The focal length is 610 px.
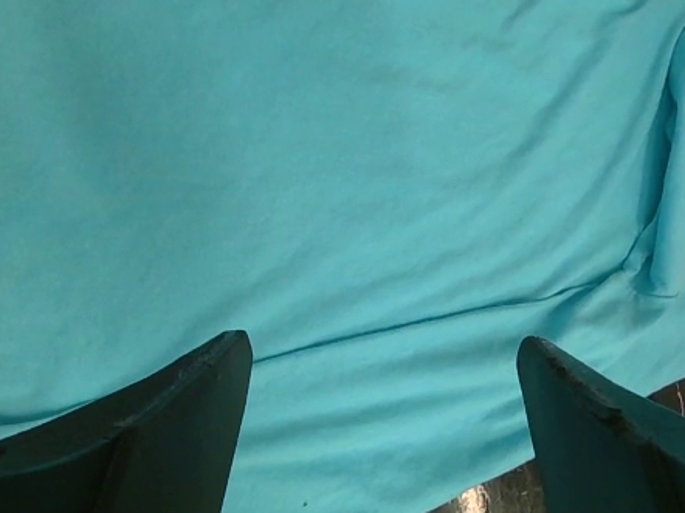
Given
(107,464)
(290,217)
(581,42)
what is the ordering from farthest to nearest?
(581,42)
(290,217)
(107,464)

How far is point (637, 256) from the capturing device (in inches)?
14.33

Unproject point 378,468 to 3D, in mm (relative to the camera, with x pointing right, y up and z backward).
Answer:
(20, -112, -316)

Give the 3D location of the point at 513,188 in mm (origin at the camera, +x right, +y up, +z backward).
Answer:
(94, 37, -324)

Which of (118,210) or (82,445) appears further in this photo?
(118,210)

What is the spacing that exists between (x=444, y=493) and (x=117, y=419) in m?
0.281

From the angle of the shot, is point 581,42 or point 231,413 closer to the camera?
point 231,413

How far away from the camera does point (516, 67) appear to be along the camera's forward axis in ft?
1.026

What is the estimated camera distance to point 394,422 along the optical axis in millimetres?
315

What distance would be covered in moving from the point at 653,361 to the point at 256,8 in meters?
0.328

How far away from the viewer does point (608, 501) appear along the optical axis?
8.7 centimetres

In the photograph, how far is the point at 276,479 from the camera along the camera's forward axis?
0.967 ft

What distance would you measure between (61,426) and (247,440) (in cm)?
20.7

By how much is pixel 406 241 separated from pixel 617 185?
148mm

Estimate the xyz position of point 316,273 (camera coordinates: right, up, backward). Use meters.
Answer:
(-0.012, -0.008, -0.287)

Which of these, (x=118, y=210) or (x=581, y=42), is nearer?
(x=118, y=210)

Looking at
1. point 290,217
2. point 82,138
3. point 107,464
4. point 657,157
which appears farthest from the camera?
point 657,157

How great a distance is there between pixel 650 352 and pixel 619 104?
16.4 cm

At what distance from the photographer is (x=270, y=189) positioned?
272mm

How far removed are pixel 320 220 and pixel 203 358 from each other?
167 millimetres

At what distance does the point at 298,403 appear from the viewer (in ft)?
0.961

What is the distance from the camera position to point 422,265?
309 millimetres

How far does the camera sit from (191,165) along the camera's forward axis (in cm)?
25.7
